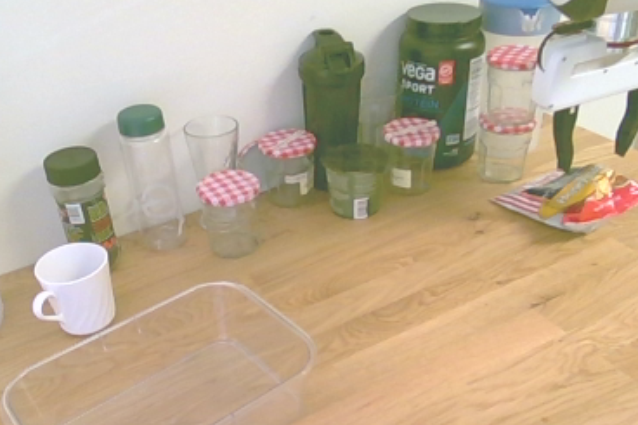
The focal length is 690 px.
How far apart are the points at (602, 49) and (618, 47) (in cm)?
1.6
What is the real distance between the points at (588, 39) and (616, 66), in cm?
5.8
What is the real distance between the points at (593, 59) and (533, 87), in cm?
7.0
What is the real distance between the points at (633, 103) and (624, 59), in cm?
7.7
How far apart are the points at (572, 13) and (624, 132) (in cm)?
28.4
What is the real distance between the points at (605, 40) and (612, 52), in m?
0.023
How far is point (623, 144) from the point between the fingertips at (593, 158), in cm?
4.2
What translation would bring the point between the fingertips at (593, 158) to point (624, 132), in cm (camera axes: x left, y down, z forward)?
-3.5, -3.1, -1.1
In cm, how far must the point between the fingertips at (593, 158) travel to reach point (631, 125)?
5.8
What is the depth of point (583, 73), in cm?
79.8
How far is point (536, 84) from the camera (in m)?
0.808
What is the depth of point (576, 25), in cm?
77.4
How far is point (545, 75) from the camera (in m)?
0.791
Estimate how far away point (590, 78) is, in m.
0.805
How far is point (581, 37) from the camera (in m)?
0.783
